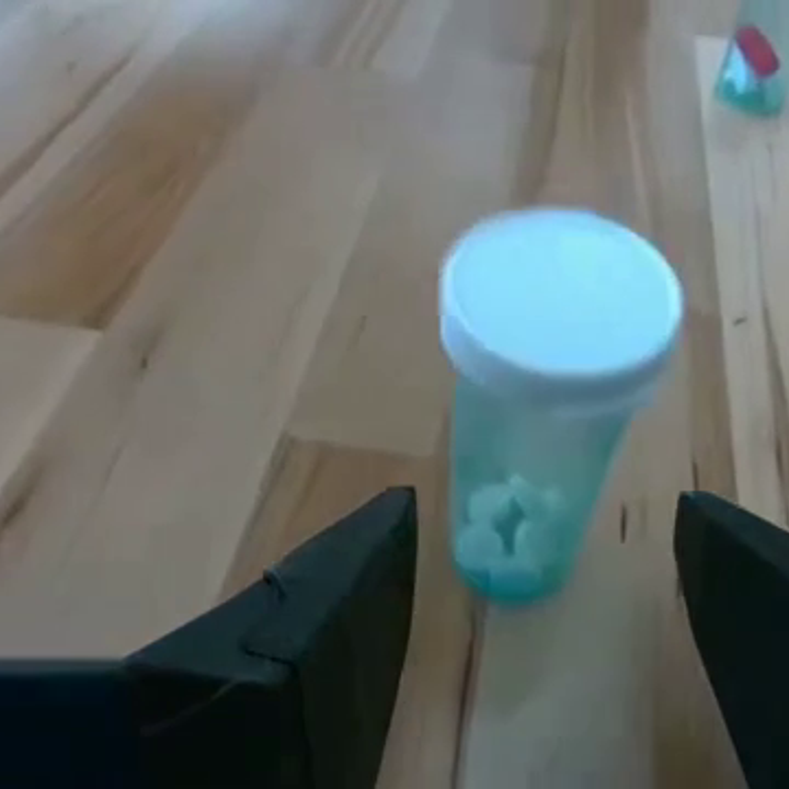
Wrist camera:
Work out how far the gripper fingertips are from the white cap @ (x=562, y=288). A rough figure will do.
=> approximately 5 cm
